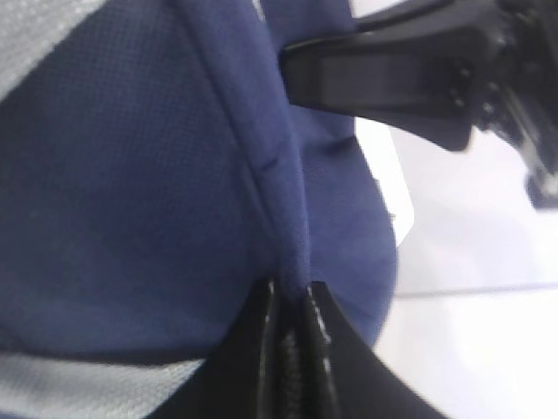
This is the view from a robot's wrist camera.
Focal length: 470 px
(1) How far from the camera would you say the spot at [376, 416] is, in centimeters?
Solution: 6.6 cm.
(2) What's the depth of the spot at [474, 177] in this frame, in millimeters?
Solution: 882 mm.
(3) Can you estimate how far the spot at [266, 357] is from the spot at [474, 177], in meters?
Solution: 0.882 m.
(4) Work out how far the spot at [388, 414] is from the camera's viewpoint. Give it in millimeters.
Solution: 66 mm.
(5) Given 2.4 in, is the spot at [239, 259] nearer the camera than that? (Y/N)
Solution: N.
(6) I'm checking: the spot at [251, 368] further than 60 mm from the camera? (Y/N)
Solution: Y.
